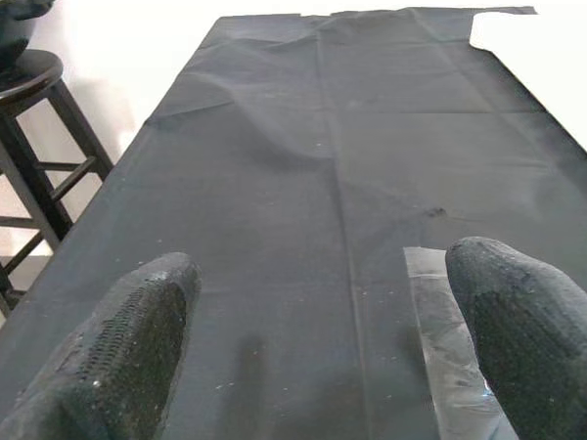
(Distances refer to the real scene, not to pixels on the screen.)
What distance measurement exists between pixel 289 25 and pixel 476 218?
50.0 centimetres

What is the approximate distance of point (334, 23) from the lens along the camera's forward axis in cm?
62.5

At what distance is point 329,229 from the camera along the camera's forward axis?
26.4cm

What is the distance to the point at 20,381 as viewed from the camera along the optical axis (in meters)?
0.20

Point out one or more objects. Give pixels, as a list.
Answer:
- black stool (26, 175)

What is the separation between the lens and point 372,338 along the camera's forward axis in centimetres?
20.1

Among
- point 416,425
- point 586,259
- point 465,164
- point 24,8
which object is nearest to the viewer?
point 416,425

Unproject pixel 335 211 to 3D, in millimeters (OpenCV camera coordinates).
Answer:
(29, -6, 277)

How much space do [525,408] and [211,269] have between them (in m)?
0.20

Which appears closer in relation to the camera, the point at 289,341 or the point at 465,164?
the point at 289,341

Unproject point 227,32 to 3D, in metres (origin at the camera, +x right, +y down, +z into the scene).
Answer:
(-0.104, -0.296, 0.632)

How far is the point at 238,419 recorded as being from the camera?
0.580 ft

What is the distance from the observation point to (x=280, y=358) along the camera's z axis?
19.7 cm

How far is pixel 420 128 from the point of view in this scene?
359 mm

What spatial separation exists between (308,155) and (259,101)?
4.86 inches

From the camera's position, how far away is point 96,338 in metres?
0.07

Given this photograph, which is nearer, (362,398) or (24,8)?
(362,398)

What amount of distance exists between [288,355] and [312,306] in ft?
0.10
